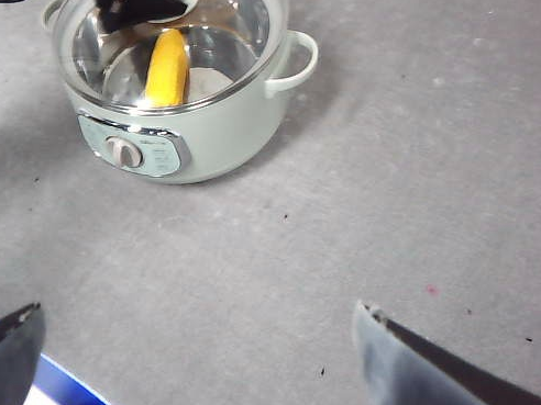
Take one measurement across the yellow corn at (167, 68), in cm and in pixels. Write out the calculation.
Actual size: about 4.2 cm
Edge pixels: (150, 66), (187, 72)
Size in pixels = sqrt((187 - 150)^2 + (72 - 66)^2) = 37 px
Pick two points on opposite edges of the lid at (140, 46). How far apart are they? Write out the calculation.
Actual size: about 23.2 cm
Edge pixels: (61, 64), (286, 14)
Size in pixels = sqrt((286 - 61)^2 + (64 - 14)^2) = 230 px
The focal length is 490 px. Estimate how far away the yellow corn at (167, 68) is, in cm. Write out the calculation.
Depth = focal length * actual size / size in pixels = 490 * 4.2 / 37 = 55.6 cm
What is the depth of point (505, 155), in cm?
53.7
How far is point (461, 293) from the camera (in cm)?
47.2
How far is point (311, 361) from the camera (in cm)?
46.0
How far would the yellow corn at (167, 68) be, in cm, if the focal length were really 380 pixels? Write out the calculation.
Depth = focal length * actual size / size in pixels = 380 * 4.2 / 37 = 43.1 cm
